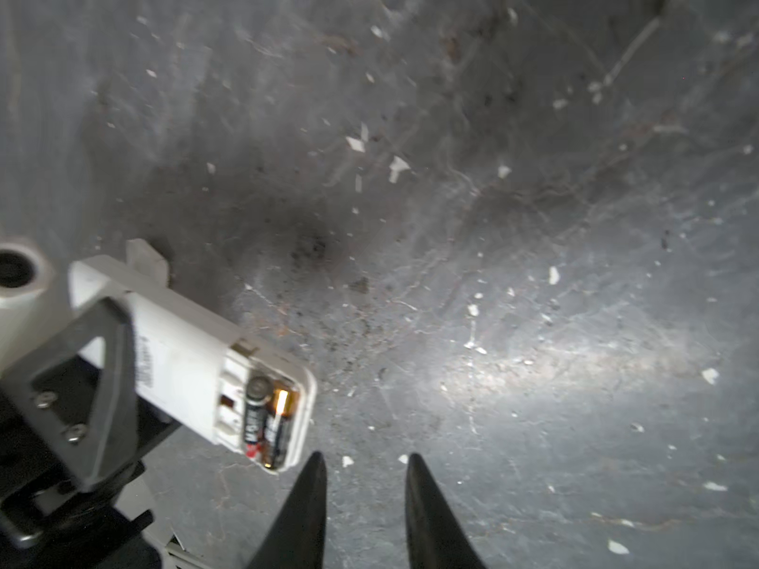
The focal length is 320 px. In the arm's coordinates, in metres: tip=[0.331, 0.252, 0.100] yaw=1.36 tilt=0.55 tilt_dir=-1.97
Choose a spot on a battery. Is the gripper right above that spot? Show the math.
Battery: at (260, 388)
Where the gripper would land: (450, 334)
Error right in the picture ≈ -0.053 m
Error up in the picture ≈ 0.001 m
Picture right, in the arm's axes = (cos(yaw), sin(yaw)) = (cos(1.36), sin(1.36)) = (0.209, 0.978)
Picture up, in the arm's axes = (-sin(yaw), cos(yaw)) = (-0.978, 0.209)
Move = error right × picture right + error up × picture up = -0.053 × (0.209, 0.978) + 0.001 × (-0.978, 0.209) = (-0.012, -0.052) m
Target = tip + move = (0.331, 0.252) + (-0.012, -0.052) = (0.319, 0.200) m
Distance to move = √((-0.012)² + (-0.052)²) = 0.053 m
Lined up (within 0.02 m)? 0.053 ≥ 0.02, so no
